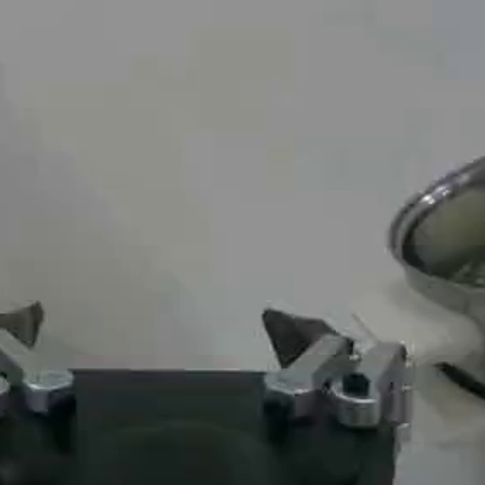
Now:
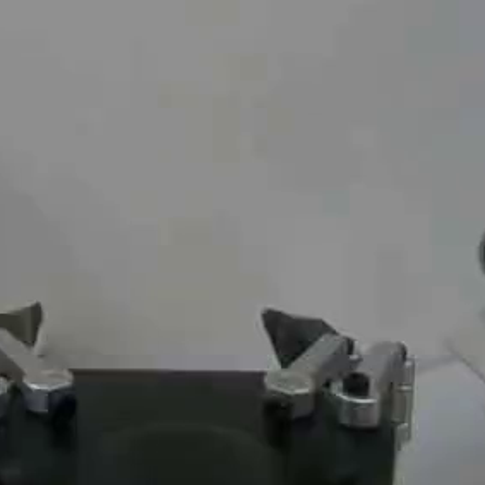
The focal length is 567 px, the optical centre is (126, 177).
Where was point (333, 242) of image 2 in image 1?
[268, 225]
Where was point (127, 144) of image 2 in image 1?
[73, 128]
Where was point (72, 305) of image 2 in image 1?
[17, 285]
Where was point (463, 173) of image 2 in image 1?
[388, 162]
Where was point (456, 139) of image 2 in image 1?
[382, 130]
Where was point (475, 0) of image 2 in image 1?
out of view
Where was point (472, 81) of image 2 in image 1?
[397, 75]
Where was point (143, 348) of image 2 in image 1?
[85, 327]
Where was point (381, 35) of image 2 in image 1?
[316, 29]
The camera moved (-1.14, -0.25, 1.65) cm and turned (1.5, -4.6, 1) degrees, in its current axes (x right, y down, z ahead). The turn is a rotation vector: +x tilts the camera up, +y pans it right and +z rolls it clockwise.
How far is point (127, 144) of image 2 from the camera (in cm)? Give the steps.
In image 1: (73, 128)
Lens distortion: small
Without the rotation = (73, 128) rotated by (-1.5, 4.6, -1) degrees = (118, 144)
Disparity in x = 118 - 127 = -9 px, too small to triangulate
Estimated depth ~ 67.8 cm
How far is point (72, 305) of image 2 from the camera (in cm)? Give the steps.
In image 1: (17, 285)
Lens distortion: small
Without the rotation = (17, 285) rotated by (-1.5, 4.6, -1) degrees = (65, 301)
Disparity in x = 65 - 72 = -7 px, too small to triangulate
Estimated depth ~ 73.3 cm
